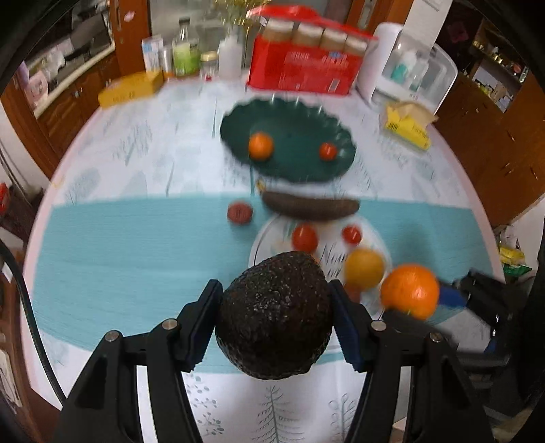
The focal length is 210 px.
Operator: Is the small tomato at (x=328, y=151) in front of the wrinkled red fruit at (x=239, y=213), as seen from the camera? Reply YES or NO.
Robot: NO
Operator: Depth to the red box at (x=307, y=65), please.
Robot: About 36.7 cm.
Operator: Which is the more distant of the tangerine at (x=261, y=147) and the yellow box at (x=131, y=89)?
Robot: The yellow box is further.
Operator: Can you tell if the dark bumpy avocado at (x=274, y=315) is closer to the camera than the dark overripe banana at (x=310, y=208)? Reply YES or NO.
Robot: YES
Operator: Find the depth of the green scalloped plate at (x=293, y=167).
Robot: That's 31.8 cm.
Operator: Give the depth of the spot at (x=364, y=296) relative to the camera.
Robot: Roughly 24.6 cm.
